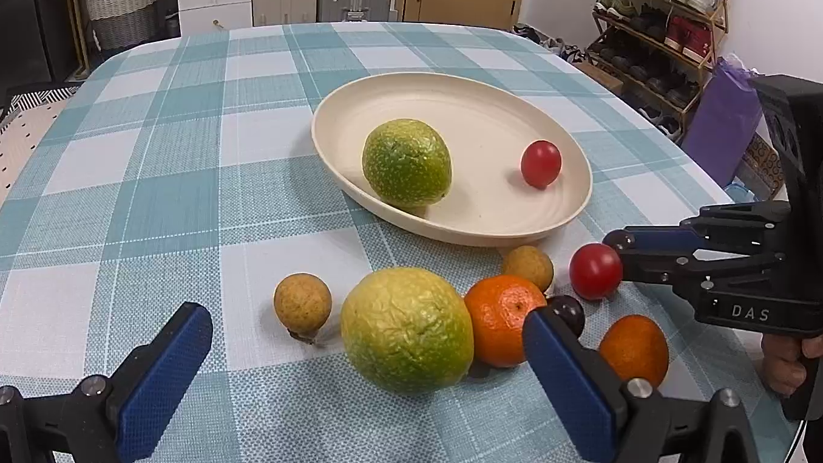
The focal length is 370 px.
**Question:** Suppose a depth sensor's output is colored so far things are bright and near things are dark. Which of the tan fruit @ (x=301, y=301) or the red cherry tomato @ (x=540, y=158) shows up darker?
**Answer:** the tan fruit

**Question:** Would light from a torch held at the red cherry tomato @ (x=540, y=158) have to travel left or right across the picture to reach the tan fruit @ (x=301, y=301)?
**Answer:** left

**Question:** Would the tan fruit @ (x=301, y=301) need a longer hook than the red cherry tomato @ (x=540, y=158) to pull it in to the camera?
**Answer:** no

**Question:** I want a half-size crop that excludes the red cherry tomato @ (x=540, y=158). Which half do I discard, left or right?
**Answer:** right

